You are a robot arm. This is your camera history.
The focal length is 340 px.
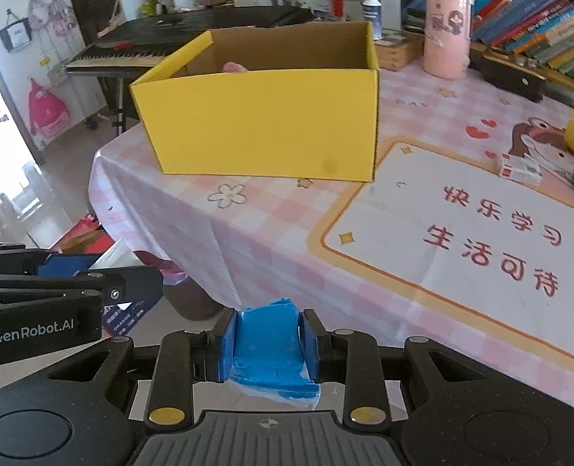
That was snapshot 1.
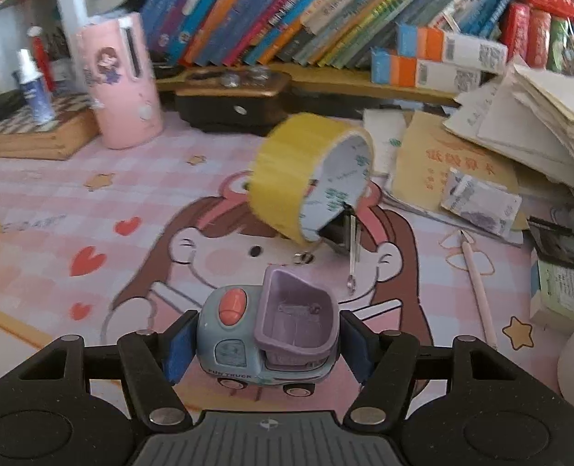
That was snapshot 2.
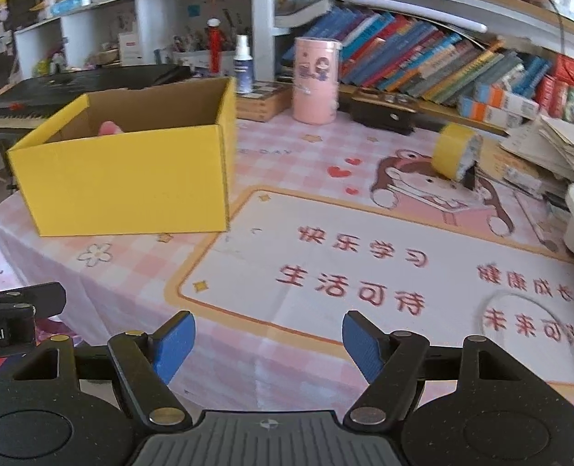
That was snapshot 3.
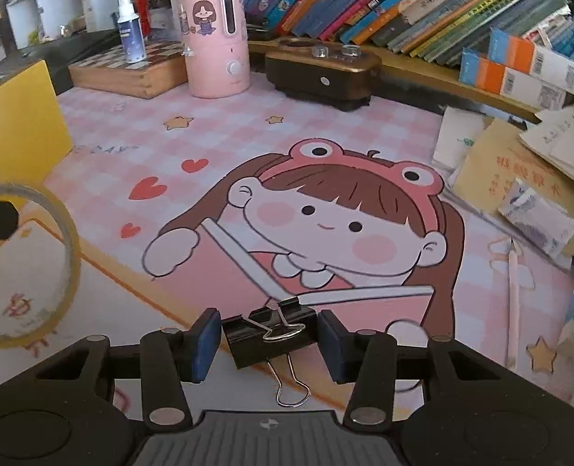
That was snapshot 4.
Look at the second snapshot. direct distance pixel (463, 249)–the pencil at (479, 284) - 1.4 inches
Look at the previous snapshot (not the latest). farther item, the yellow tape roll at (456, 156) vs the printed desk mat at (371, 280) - the yellow tape roll
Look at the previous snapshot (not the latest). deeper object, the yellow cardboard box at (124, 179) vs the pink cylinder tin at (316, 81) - the pink cylinder tin
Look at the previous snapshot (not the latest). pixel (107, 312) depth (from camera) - 12.3 inches
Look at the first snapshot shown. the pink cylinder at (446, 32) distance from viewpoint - 18.1 inches
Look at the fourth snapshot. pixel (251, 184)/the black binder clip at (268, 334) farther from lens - pixel (251, 184)
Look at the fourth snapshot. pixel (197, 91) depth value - 16.1 inches
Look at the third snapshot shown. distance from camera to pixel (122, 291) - 11.2 inches
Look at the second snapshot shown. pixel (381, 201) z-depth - 11.1 inches
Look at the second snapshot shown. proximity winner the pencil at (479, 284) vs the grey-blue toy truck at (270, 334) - the grey-blue toy truck
